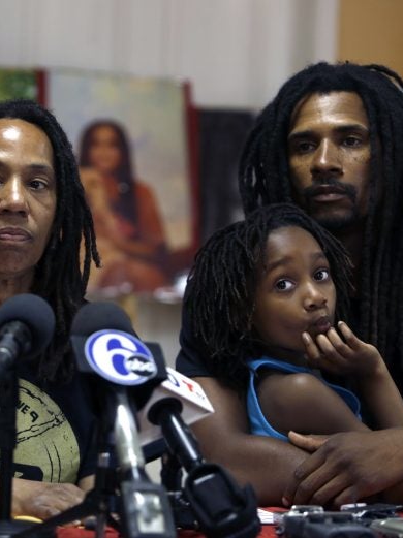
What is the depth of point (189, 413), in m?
1.781
